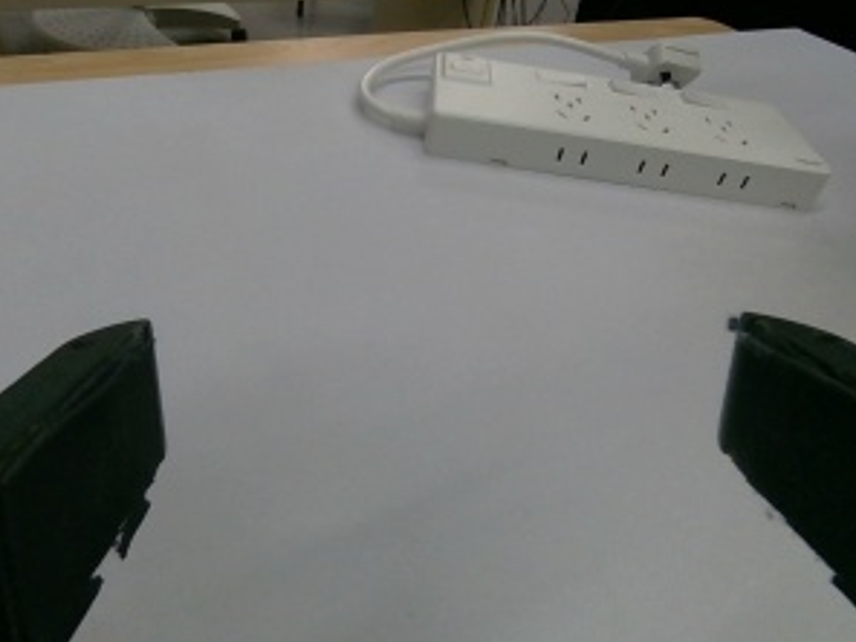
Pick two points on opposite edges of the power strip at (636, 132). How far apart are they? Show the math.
Real span ≈ 21.3 cm
Edge pixels: (431, 101), (826, 162)
Apparent span = √((826 - 431)² + (162 - 101)²) = 400 px
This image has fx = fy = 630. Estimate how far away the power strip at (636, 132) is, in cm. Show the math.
Depth = focal length · real span / apparent span = 630 · 21.3 / 400 = 33.5 cm
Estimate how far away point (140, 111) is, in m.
0.34
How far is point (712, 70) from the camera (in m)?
0.50
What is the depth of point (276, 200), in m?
0.29
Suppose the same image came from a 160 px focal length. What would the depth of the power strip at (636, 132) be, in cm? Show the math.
Depth = focal length · real span / apparent span = 160 · 21.3 / 400 = 8.5 cm
